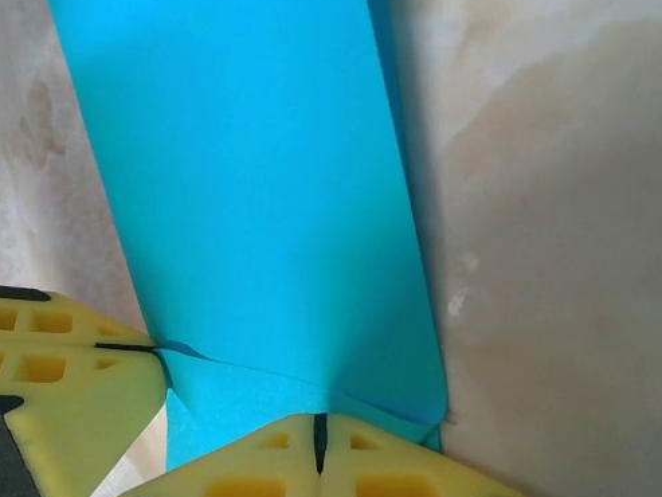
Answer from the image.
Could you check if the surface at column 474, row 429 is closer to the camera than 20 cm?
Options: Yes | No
Yes

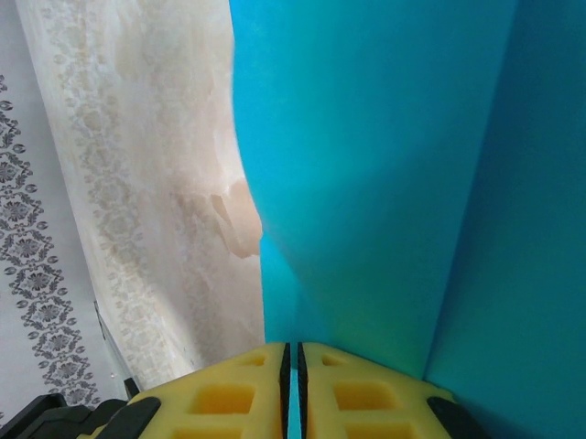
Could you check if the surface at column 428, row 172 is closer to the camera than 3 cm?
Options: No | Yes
No

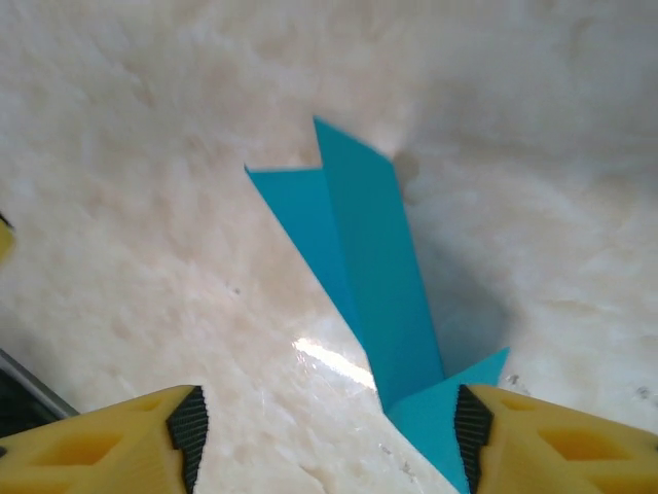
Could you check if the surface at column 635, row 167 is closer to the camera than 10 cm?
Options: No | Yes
No

